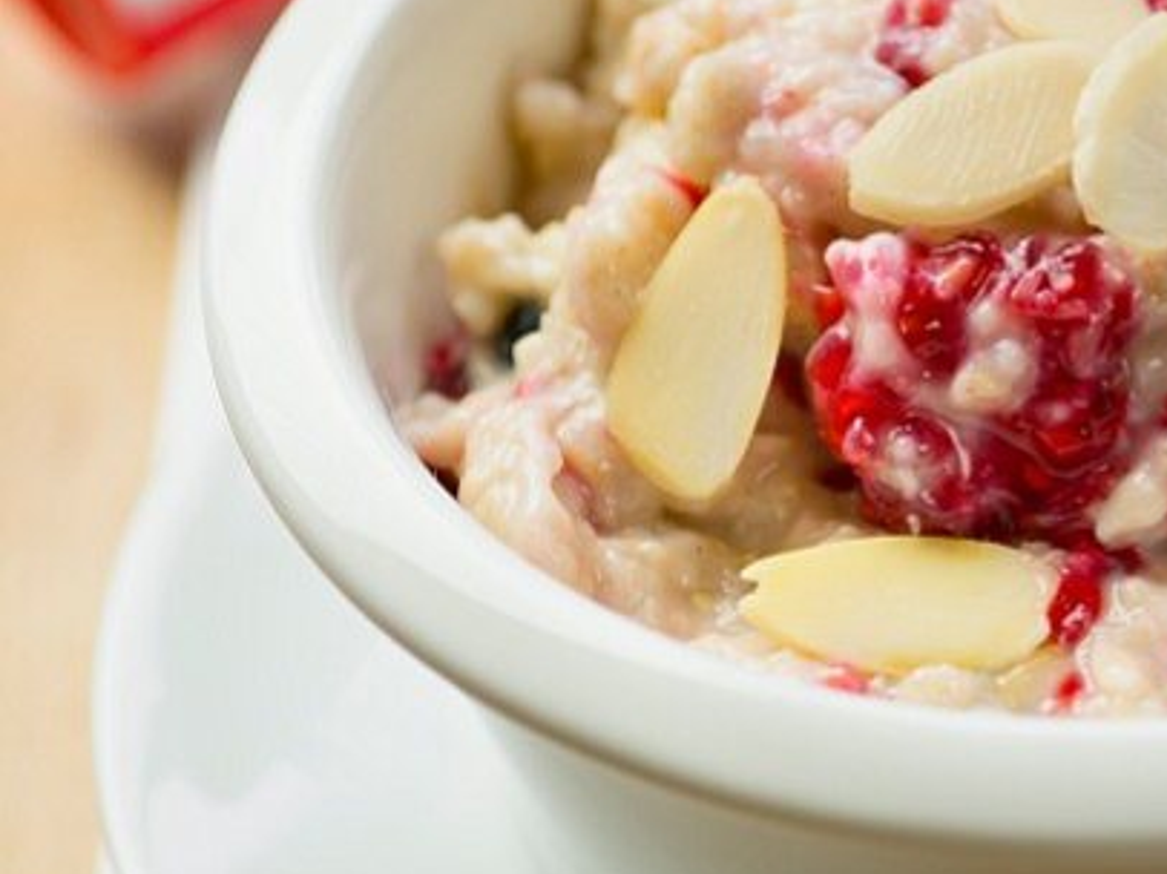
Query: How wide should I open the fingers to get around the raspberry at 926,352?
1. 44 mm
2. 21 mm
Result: 2
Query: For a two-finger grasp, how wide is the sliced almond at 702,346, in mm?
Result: 10 mm
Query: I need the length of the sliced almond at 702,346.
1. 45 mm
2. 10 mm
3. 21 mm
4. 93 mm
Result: 3
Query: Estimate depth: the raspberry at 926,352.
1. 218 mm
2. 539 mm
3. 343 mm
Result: 3
